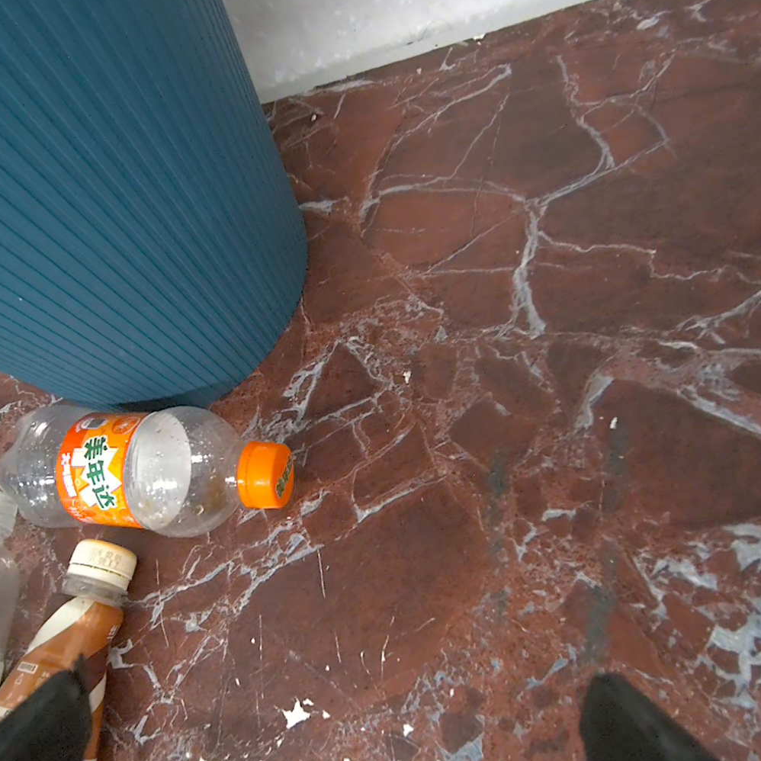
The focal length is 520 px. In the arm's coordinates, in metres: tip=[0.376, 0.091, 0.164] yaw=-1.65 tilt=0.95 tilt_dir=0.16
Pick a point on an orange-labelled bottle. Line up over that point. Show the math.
Orange-labelled bottle: at (139, 472)
Where the gripper would land: (436, 677)
Offset right in the image: about -0.123 m
Offset up in the image: about 0.084 m
Image right, in the arm's axes = (cos(yaw), sin(yaw)) = (cos(-1.65), sin(-1.65)) = (-0.079, -0.997)
Image up, in the arm's axes = (-sin(yaw), cos(yaw)) = (0.997, -0.079)
Move = offset right * image right + offset up * image up = -0.123 * (-0.079, -0.997) + 0.084 * (0.997, -0.079) = (0.093, 0.116) m
New position = tip + move = (0.376, 0.091) + (0.093, 0.116) = (0.469, 0.207) m
Distance to move = sqrt(0.093^2 + 0.116^2) = 0.149 m
Lined up already (within 0.02 m)? 0.149 >= 0.02, so no
